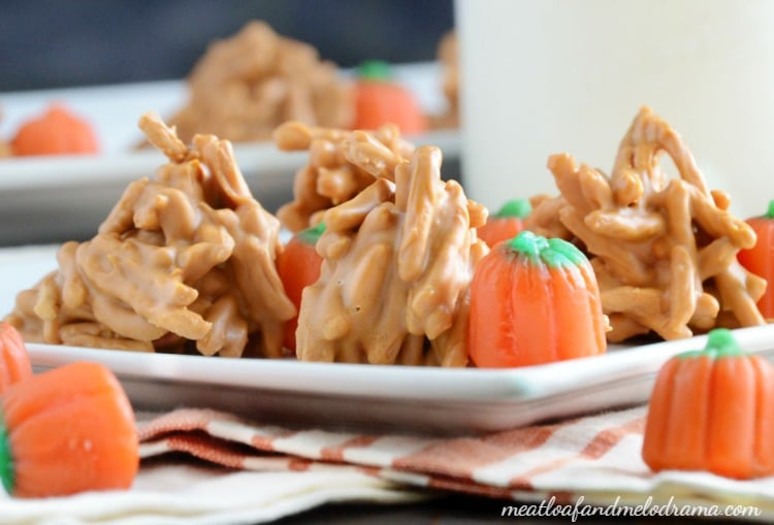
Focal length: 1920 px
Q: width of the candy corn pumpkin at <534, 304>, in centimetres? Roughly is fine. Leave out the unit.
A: 2
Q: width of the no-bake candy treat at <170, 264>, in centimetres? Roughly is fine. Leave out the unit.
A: 5
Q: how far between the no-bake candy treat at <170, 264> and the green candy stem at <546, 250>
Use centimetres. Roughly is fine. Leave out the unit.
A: 7
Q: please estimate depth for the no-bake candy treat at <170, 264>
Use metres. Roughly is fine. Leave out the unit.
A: 0.35
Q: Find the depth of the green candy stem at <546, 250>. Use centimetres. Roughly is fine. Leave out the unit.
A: 32
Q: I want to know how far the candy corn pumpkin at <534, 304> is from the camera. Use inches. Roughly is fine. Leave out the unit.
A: 12
